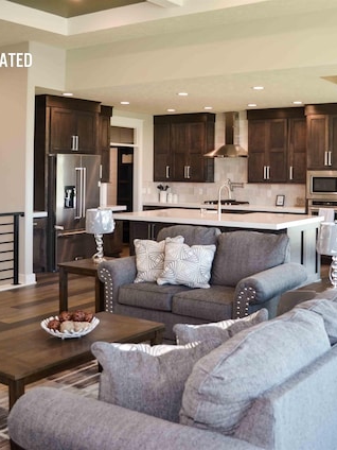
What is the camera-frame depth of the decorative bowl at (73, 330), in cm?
335.4
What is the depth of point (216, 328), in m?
2.211
